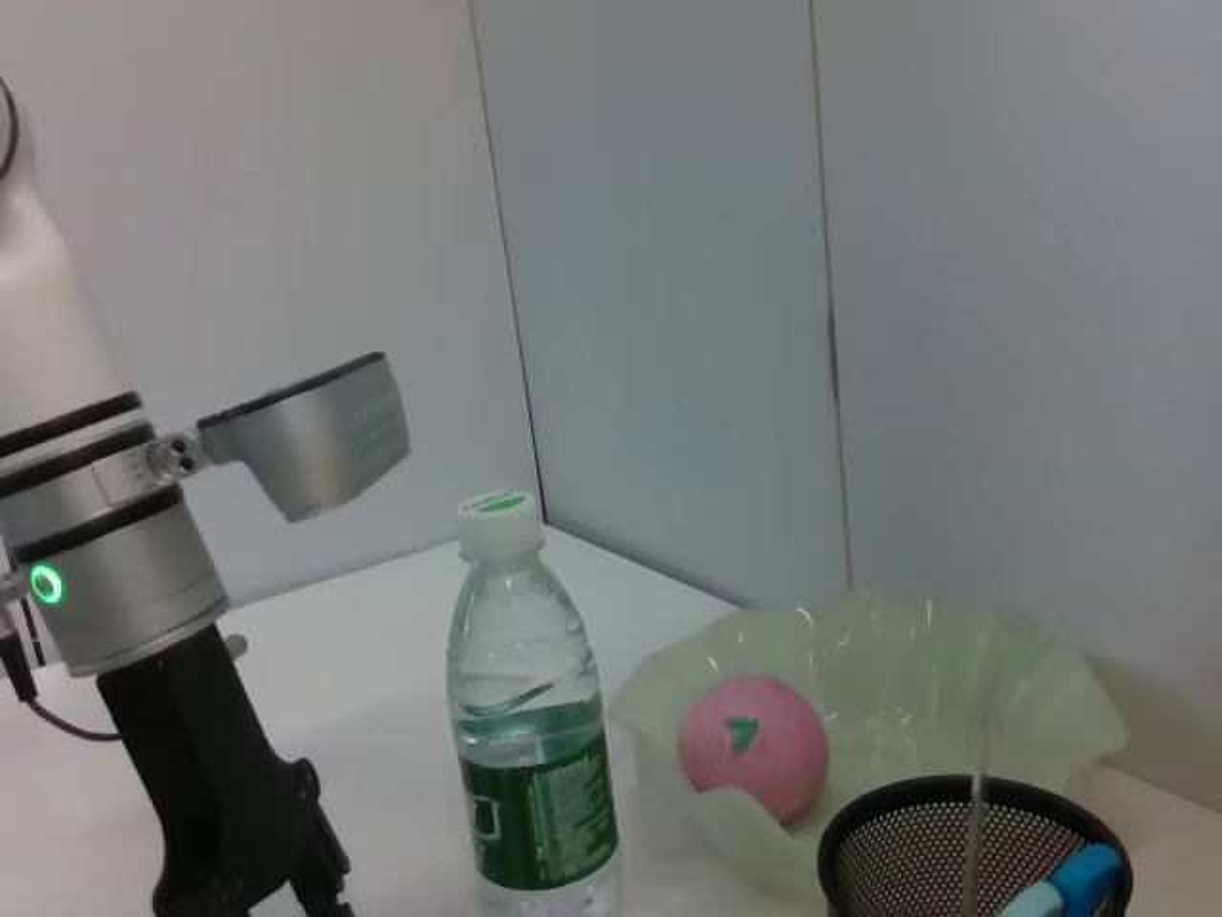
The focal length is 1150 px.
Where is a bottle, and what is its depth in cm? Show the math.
Location: (531, 765)
Edges: (450, 716), (602, 698)
Span in the image = √((602 - 450)² + (716 - 698)²) = 153 px
Actual span ≈ 5.8 cm
Distance from the camera = focal length × actual span / span in the image = 1150 × 5.8 / 153 = 43.6 cm
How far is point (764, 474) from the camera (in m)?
0.703
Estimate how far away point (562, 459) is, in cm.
94.4
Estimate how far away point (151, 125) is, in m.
0.783
